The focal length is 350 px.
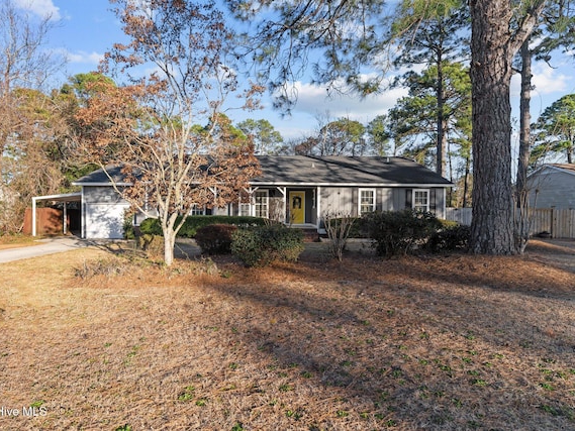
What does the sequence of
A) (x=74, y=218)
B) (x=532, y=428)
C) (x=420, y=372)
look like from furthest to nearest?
(x=74, y=218) > (x=420, y=372) > (x=532, y=428)

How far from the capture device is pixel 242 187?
860cm

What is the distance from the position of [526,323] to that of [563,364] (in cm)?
117

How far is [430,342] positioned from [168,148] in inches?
256

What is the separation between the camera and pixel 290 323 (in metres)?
4.26

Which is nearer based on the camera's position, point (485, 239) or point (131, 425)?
point (131, 425)

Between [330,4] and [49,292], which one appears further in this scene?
[330,4]

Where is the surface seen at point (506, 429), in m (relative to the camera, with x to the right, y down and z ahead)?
(1.36, 1.33, 2.21)

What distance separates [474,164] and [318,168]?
1146 cm

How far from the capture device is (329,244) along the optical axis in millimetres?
8940

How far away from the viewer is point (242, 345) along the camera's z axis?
3611mm

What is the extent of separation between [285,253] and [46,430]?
555 centimetres

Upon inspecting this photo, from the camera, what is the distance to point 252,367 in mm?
3101

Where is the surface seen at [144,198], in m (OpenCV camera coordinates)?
(-3.40, -0.40, 8.20)

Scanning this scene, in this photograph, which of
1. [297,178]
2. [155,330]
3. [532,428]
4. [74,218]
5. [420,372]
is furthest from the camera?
[74,218]

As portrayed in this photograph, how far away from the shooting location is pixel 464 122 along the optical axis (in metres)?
22.4

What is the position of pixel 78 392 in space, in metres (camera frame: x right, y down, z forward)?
(-1.64, 1.39, 2.70)

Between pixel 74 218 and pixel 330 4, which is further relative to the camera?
pixel 74 218

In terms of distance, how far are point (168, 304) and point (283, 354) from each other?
99.5 inches

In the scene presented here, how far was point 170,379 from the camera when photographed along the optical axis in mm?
2903

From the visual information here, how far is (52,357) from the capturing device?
3358 mm

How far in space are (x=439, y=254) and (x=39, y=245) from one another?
14.9 meters

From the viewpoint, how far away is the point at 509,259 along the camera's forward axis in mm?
7390
